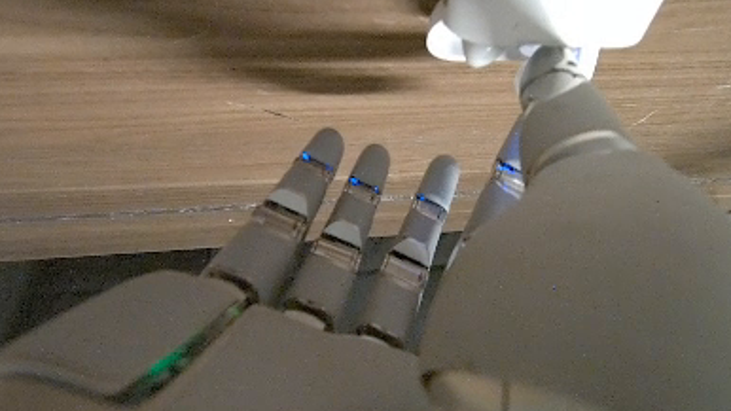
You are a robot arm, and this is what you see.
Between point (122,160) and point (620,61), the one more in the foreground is point (620,61).
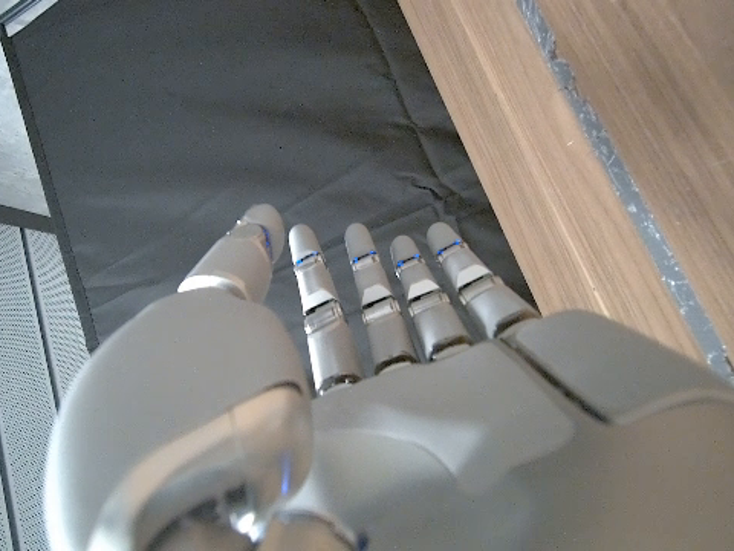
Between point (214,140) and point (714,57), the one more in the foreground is point (714,57).
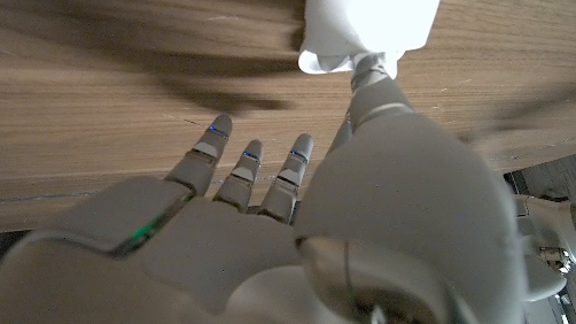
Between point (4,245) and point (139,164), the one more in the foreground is point (139,164).
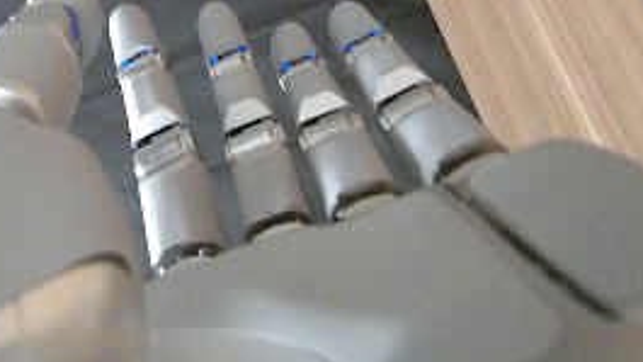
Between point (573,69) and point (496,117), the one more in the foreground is point (573,69).
